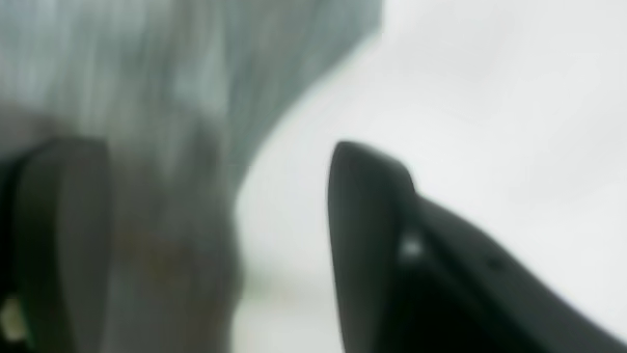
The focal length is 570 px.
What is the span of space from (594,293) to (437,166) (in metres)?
0.07

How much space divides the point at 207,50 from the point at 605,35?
12.6 centimetres

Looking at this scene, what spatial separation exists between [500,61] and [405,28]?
3.3cm

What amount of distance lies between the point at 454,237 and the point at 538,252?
0.435 ft

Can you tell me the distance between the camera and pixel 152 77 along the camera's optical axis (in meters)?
0.17

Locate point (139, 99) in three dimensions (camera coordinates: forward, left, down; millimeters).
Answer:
(167, 53, -23)

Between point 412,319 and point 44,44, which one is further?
point 44,44

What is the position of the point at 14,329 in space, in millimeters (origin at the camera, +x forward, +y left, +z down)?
(81, 46, 24)

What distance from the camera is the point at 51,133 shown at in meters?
0.16

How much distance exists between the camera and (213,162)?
17.5cm

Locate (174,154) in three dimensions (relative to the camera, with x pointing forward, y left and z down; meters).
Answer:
(0.171, 0.043, -0.007)

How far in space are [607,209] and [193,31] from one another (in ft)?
0.48

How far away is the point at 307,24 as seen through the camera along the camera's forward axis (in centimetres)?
17.6

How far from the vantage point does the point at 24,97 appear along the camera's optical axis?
0.16m

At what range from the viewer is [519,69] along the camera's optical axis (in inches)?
7.69

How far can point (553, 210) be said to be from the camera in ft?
0.67

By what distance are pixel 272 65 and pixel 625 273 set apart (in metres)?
0.14

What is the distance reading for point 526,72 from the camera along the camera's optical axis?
0.642ft

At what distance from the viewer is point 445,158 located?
0.639 ft

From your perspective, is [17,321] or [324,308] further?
[324,308]

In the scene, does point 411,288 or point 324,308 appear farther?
point 324,308
